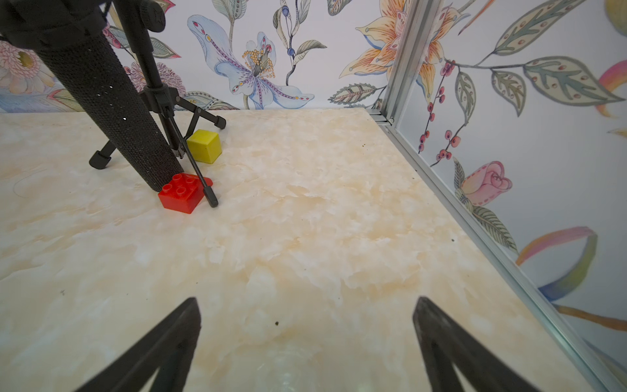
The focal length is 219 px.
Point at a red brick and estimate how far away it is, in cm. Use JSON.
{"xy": [183, 193], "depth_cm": 22.4}
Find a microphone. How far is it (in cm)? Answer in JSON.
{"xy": [111, 111], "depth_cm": 17.0}
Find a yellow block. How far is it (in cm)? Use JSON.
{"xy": [204, 145], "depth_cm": 28.0}
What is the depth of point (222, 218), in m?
0.23
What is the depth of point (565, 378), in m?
0.15
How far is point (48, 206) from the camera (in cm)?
22.8
